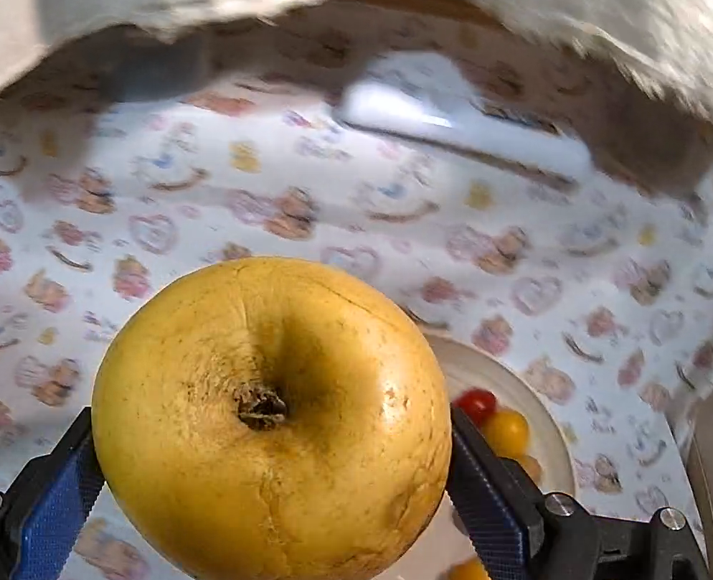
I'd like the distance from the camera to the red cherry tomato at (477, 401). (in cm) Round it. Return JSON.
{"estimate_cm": 26}
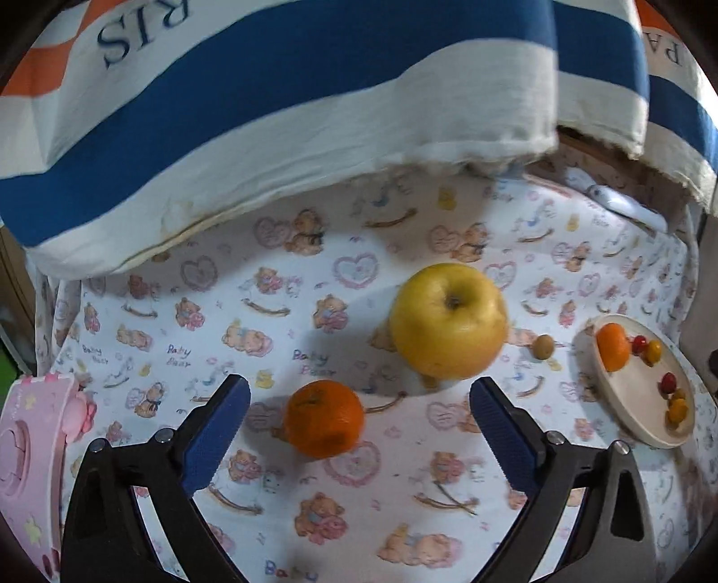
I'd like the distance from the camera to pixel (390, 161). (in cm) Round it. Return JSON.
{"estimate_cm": 11}
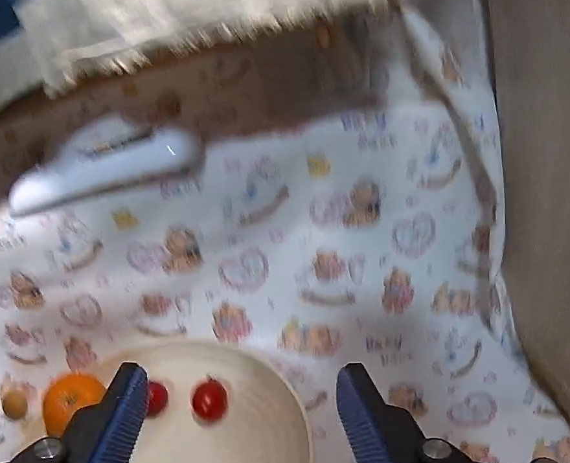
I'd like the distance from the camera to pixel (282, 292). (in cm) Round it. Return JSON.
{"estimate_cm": 29}
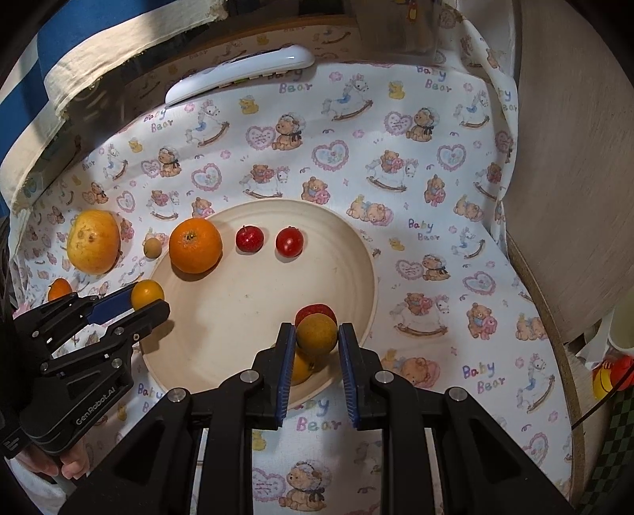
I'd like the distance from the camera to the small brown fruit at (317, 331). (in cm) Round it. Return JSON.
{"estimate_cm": 11}
